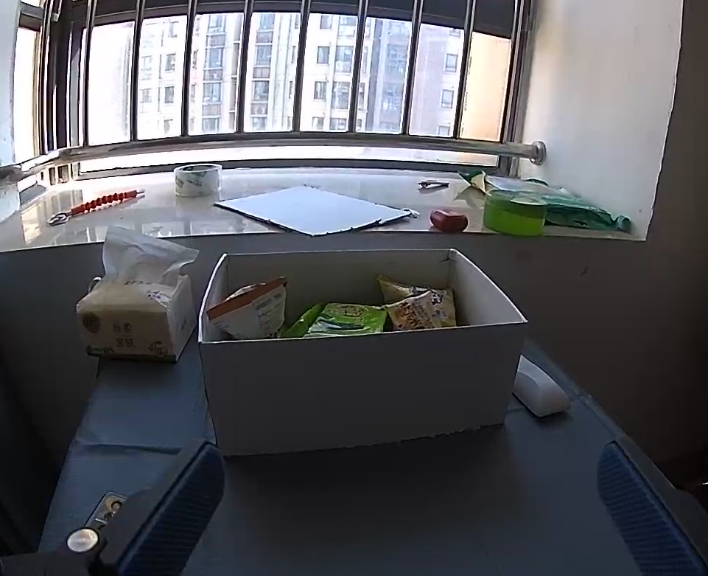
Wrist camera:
Q: camera to the spot at (x=532, y=288) distance pls
Give it in inches. Format: JSON
A: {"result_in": 28.1}
Q: Estimate how far the spot at (x=247, y=119) lies from the spot at (x=227, y=93) in the physical scene. Give it in inches. Format: JSON
A: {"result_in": 3.1}
Q: The spot at (x=326, y=567) — depth in inches? Format: JSON
A: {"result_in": 11.1}
